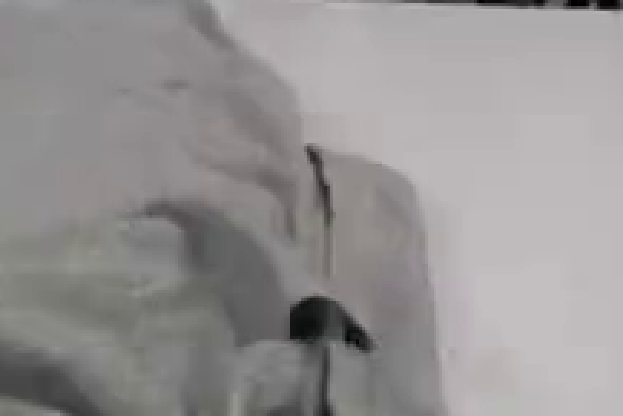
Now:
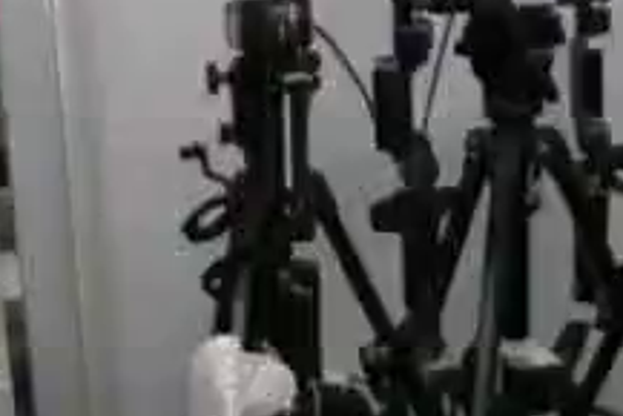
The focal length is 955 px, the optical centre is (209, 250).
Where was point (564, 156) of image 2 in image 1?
out of view
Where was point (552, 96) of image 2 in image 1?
out of view
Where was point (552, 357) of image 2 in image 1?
out of view
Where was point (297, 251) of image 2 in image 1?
out of view
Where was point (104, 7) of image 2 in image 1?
out of view
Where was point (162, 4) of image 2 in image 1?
out of view
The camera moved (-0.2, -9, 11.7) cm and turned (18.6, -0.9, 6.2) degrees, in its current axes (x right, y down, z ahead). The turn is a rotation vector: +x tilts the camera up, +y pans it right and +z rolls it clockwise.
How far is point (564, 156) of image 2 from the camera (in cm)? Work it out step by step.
Same point in image 1: out of view, so can't triangulate
Depth ≈ 102.6 cm
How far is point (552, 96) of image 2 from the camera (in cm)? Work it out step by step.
Same point in image 1: out of view, so can't triangulate
Depth ≈ 98.9 cm
